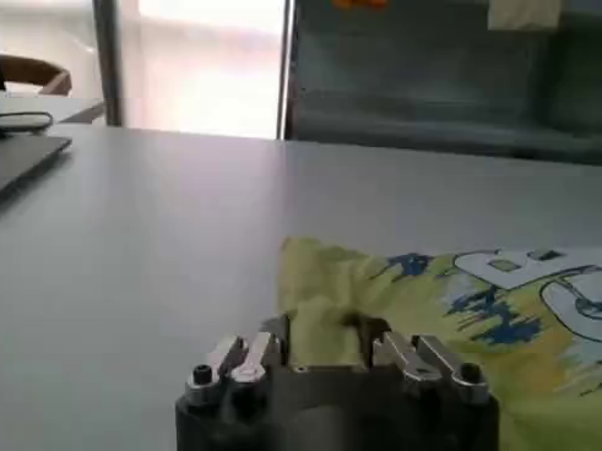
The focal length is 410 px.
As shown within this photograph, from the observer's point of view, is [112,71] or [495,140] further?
[112,71]

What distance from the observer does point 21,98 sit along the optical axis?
27.69 inches

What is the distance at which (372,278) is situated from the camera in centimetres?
26.7

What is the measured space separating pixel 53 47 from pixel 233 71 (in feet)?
2.355

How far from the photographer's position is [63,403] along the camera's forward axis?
0.172m

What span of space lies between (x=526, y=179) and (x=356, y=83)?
3.347ft

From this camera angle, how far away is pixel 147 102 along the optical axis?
1.678 metres

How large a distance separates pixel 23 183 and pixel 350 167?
35.5 centimetres

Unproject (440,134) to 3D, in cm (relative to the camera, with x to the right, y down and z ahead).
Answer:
(40.1, -26.2, 116.5)

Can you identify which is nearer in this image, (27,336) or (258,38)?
(27,336)

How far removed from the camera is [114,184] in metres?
0.397

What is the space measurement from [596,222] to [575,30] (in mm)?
1254

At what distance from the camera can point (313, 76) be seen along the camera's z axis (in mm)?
1437

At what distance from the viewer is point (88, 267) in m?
0.266

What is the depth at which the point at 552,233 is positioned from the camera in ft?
1.270

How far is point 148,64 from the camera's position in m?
1.616

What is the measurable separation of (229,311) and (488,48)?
154.2 centimetres

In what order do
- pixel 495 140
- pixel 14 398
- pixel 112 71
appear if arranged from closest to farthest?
pixel 14 398 < pixel 495 140 < pixel 112 71

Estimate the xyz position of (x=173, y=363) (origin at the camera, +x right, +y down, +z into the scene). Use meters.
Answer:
(-0.063, 0.068, 0.199)

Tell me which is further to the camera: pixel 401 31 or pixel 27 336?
pixel 401 31

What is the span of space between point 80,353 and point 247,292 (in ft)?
0.323

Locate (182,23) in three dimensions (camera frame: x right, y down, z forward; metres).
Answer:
(-0.458, -0.776, 1.556)

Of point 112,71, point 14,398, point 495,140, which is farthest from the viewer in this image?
point 112,71
